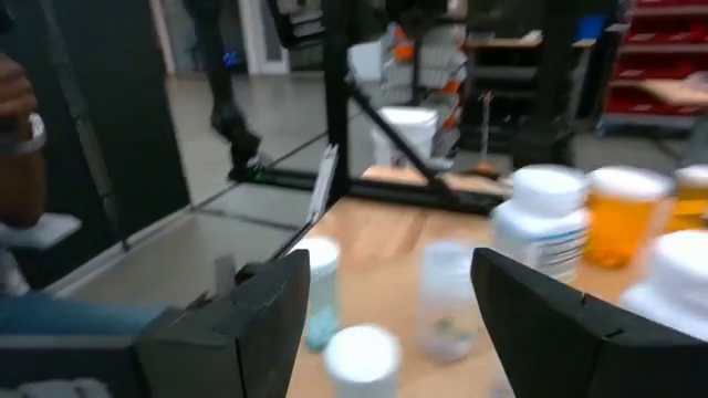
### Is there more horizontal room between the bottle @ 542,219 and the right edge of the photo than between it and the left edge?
No.

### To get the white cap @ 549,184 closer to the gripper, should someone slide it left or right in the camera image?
Left.

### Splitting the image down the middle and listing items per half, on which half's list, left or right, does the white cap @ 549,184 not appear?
Left.

